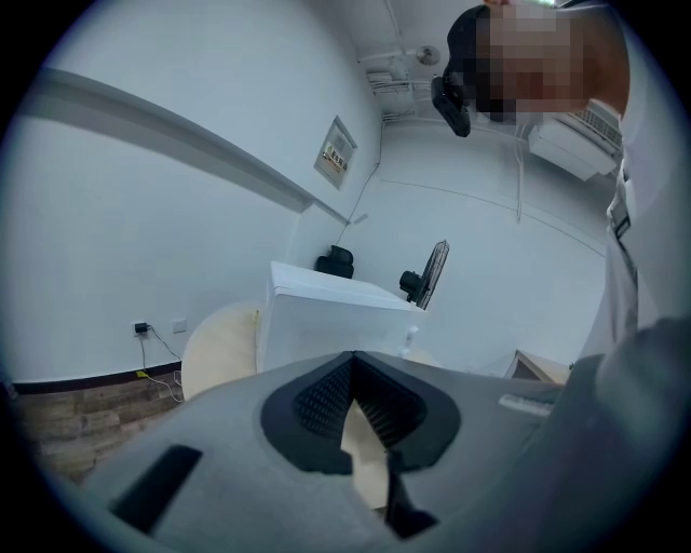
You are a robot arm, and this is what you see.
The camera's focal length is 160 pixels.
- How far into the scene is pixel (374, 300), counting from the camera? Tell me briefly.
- About 0.41 m from the camera.
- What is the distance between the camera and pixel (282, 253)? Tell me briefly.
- 1.35 m, roughly.
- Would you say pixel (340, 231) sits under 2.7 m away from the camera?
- yes
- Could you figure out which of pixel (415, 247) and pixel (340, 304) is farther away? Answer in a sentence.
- I'd go with pixel (415, 247).
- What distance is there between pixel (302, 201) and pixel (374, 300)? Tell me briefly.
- Estimated: 1.25 m.
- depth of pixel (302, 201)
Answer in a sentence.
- I'd estimate 1.34 m.
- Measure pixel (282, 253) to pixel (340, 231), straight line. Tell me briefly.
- Somewhere around 0.74 m.
